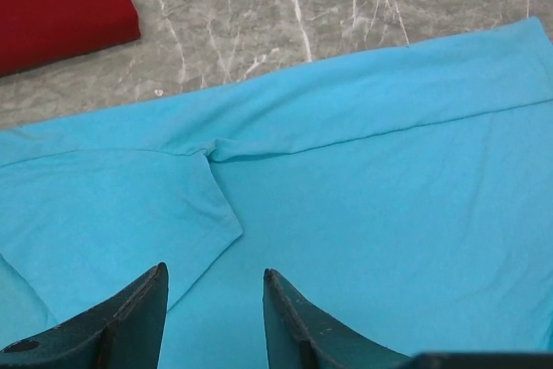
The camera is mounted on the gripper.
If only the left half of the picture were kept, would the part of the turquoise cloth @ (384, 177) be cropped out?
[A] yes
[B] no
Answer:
A
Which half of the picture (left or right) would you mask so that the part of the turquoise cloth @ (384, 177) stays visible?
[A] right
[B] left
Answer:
B
